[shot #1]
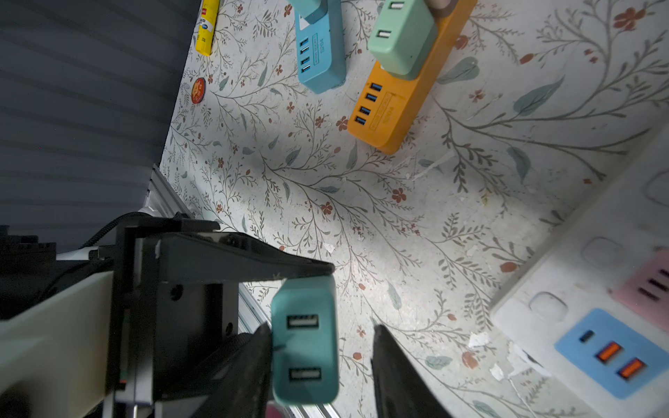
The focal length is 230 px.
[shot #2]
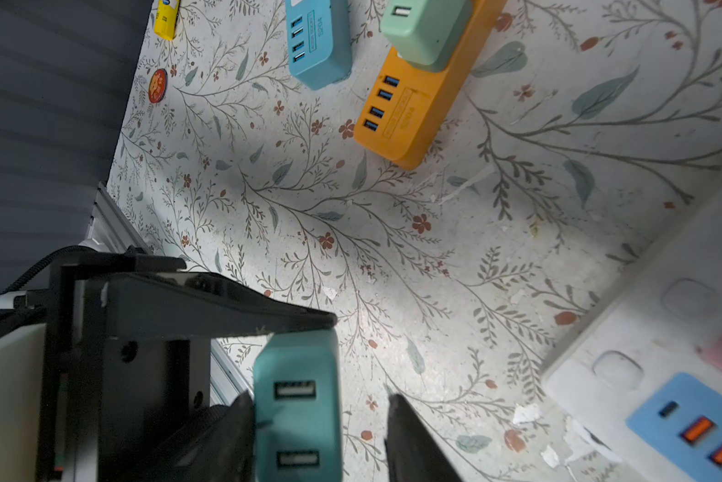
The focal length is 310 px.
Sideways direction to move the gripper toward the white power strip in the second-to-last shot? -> right
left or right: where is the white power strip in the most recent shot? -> right
